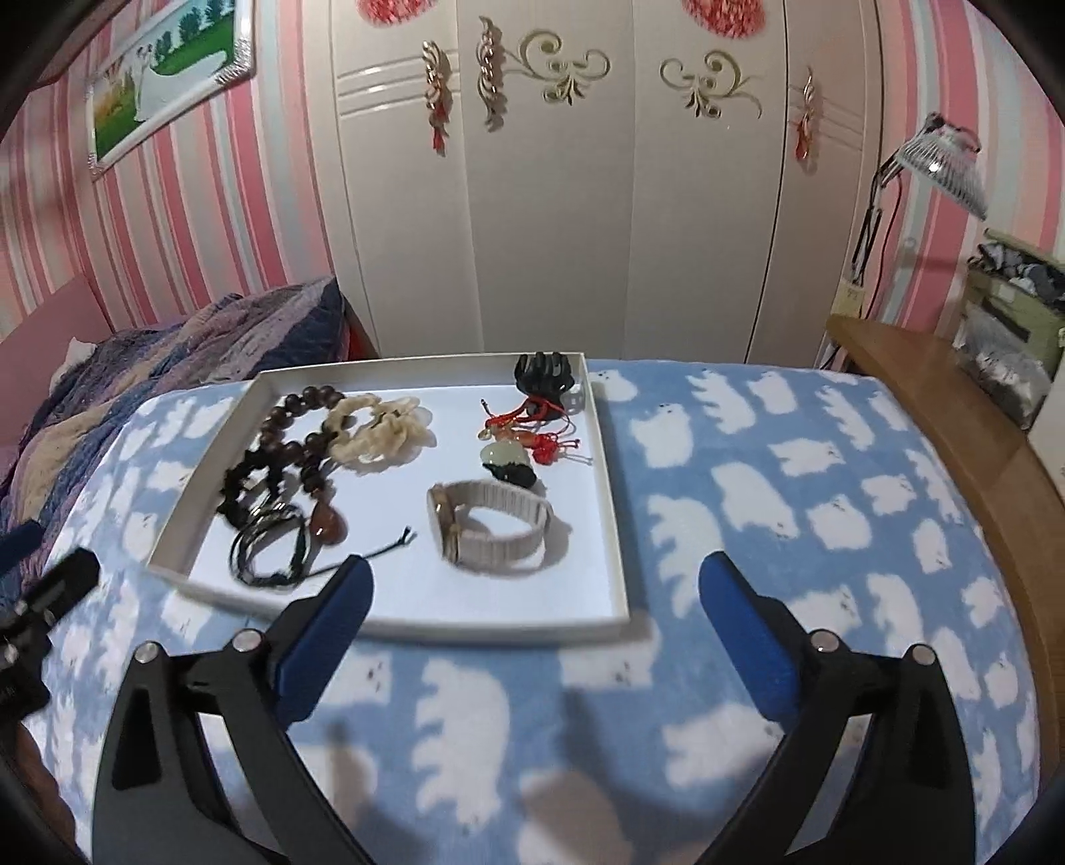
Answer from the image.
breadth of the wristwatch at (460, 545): 6.9 cm
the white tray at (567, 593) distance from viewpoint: 23.0 cm
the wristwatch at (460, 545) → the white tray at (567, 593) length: 7.0 cm
